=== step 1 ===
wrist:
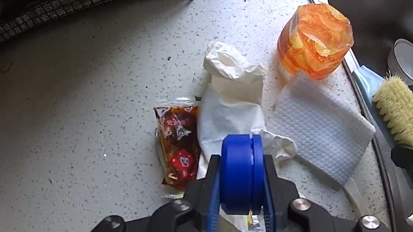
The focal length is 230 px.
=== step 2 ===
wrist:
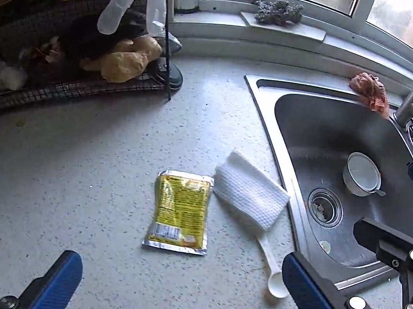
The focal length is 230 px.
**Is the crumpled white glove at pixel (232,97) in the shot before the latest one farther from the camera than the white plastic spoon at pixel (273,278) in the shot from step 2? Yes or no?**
No.

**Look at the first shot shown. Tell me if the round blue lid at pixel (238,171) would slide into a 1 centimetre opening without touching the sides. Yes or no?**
No.

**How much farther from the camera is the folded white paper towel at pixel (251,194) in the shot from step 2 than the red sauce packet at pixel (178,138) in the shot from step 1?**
9.9 centimetres.

